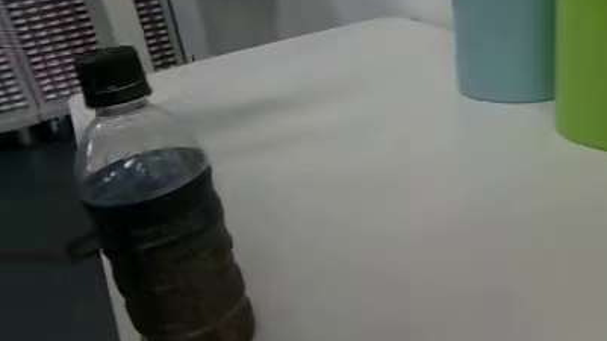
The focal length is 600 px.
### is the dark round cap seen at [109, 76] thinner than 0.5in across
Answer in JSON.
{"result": false}

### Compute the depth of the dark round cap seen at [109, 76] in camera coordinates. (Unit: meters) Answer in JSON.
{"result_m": 0.274}

